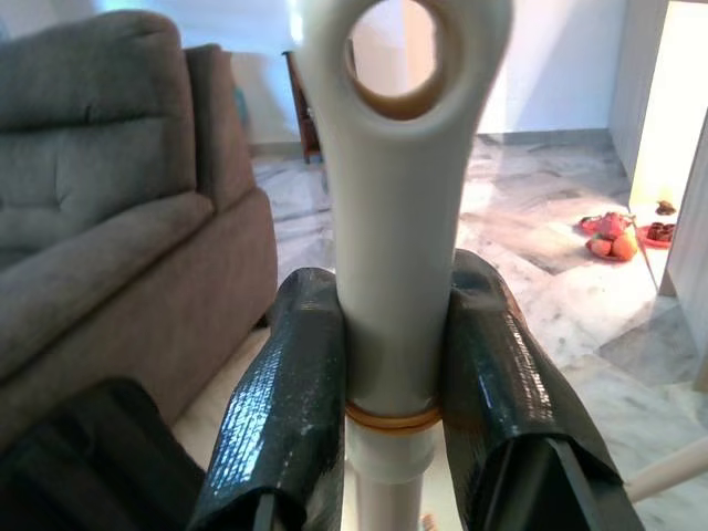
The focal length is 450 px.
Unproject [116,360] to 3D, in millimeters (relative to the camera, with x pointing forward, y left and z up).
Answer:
(853, 455, -182)

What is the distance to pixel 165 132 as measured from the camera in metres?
0.95

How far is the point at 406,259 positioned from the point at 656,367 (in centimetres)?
126.0

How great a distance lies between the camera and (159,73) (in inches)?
36.42

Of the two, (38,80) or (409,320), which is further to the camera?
(38,80)

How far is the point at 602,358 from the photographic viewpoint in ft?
3.69

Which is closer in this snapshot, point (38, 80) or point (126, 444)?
point (126, 444)

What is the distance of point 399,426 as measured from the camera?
0.09 meters

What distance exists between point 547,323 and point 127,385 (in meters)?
1.06

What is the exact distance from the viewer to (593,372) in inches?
43.07

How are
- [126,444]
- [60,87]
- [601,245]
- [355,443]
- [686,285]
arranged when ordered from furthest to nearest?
1. [601,245]
2. [686,285]
3. [60,87]
4. [126,444]
5. [355,443]

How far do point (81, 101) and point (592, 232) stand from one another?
5.227 ft

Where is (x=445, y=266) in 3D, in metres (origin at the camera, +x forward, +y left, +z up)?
(0.074, -0.014, 0.000)

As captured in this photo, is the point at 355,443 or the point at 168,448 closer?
the point at 355,443

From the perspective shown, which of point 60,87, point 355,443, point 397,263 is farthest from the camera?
point 60,87

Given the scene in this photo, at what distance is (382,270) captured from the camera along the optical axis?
0.235 ft

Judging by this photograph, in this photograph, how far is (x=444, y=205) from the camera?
67mm

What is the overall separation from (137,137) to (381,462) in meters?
1.01

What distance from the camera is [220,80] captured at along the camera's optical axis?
1.06m

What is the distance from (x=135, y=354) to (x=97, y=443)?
16.6 cm

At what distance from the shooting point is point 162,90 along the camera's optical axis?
0.93m

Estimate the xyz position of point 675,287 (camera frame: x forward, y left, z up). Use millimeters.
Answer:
(1187, -843, -61)

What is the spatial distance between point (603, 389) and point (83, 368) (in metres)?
1.10
